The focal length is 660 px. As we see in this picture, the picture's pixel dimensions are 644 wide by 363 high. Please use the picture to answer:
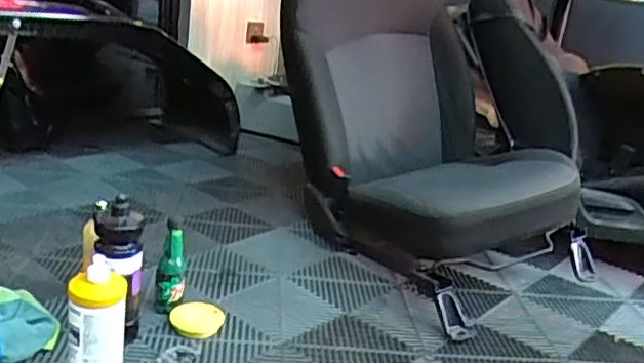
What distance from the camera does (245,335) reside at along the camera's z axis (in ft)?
4.062

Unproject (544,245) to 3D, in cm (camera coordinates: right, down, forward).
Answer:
(47.7, 13.8, 142.6)

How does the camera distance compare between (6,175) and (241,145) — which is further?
(241,145)

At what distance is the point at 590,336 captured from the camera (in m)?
1.372

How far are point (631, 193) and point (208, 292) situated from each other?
97.1 centimetres

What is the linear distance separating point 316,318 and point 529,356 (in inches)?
16.61

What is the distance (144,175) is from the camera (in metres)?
1.935

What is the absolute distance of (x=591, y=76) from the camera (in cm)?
181.0

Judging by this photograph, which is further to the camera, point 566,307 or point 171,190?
point 171,190

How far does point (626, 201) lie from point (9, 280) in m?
1.338

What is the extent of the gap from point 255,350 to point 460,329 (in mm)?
403

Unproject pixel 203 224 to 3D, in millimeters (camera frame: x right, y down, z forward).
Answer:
(-296, 106, 1657)

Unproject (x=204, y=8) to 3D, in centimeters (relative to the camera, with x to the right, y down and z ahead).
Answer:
(-43.7, -64.3, 247.1)

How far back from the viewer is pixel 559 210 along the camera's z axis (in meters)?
1.374

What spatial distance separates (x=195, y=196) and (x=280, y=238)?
31.7cm

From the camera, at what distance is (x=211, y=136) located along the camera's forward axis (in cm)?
222.4

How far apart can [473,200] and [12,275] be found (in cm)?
92.4

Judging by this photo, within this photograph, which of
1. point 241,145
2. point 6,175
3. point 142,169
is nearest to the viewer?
point 6,175

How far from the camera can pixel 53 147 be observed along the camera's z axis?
2.070 meters

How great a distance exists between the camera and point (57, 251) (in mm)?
1444

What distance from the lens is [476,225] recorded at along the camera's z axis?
50.81 inches

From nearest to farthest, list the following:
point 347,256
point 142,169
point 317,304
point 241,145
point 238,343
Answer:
point 238,343 → point 317,304 → point 347,256 → point 142,169 → point 241,145

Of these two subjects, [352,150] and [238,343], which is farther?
[352,150]
